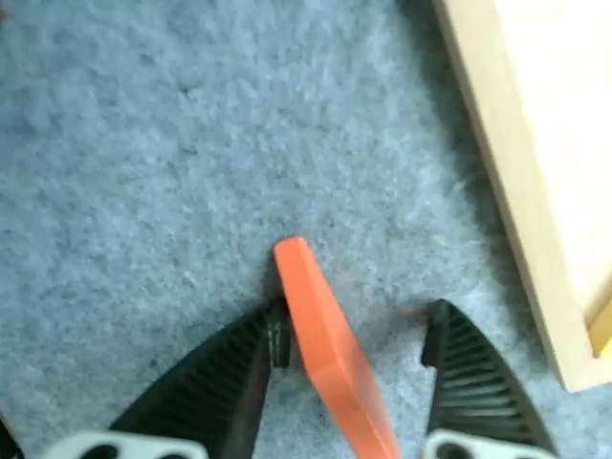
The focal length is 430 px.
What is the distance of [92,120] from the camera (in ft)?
0.337

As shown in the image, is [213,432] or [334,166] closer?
[213,432]

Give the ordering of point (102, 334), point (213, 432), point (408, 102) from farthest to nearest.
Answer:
point (102, 334) → point (408, 102) → point (213, 432)

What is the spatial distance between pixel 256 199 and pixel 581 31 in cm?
8.3

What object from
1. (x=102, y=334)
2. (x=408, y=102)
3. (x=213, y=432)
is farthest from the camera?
(x=102, y=334)

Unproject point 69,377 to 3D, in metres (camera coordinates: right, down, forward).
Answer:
(-0.074, 0.044, 0.130)

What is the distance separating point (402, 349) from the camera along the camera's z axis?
0.416 feet

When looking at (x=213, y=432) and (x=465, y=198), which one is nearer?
(x=213, y=432)

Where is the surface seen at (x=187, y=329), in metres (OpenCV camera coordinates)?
(-0.037, 0.029, 0.124)

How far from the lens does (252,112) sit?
0.103 metres

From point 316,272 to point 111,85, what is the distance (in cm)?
6.6

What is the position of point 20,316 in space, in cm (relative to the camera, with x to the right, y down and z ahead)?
(-8.4, 2.5, 12.2)

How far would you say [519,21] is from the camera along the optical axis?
93 millimetres

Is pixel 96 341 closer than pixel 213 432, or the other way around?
pixel 213 432

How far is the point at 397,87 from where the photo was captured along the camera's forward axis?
3.98 inches

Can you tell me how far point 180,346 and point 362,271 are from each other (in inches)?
2.28

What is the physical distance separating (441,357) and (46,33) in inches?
4.47

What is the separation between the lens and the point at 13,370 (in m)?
0.128

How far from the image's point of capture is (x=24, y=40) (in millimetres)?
96

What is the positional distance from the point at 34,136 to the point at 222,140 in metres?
0.045

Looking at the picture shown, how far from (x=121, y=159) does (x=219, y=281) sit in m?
0.040

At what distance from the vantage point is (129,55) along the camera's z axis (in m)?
0.098

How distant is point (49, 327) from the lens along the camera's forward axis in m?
0.123
